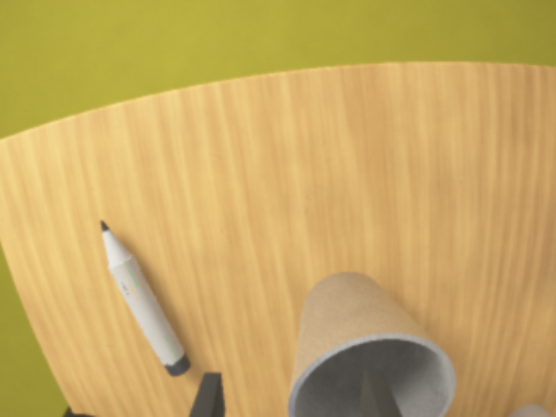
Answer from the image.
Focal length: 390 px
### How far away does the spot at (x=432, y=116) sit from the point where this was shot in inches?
8.9

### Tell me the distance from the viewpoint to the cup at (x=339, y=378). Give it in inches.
9.0

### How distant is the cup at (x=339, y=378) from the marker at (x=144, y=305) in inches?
5.3

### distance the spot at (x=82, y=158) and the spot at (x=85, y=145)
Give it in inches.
0.3

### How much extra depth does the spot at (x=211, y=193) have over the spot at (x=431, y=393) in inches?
2.2

